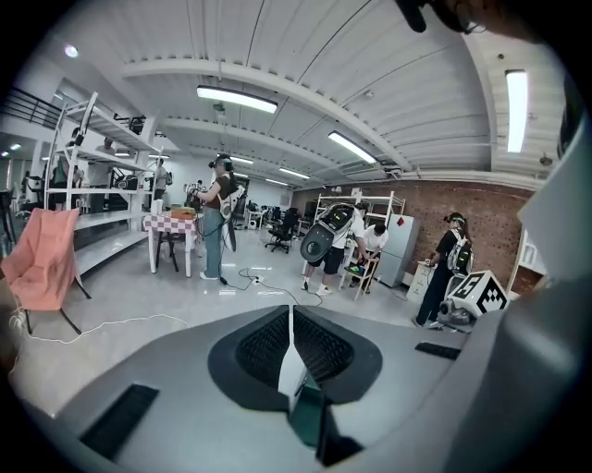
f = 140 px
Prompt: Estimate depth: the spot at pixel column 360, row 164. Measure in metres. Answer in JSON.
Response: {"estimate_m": 3.3}

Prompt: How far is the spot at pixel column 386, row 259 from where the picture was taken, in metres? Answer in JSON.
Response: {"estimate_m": 2.6}

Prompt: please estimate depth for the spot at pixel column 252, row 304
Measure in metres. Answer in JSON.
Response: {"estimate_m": 1.4}

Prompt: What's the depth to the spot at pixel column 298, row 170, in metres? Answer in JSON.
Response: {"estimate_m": 4.8}

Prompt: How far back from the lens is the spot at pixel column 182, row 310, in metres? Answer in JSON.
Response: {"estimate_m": 1.0}

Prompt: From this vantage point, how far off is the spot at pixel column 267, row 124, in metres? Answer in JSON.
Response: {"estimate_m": 2.5}

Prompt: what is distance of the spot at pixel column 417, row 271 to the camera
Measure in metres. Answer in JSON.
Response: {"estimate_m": 2.0}

